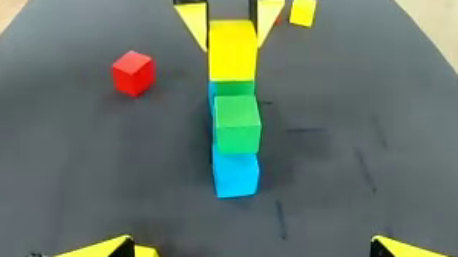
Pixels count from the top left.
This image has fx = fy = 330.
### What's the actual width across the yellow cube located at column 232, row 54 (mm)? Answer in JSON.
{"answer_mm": 31}

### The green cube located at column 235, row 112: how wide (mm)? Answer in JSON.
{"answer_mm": 30}

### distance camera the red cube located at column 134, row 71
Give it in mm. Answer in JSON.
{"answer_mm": 283}

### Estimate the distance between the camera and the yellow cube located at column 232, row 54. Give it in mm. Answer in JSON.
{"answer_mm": 209}

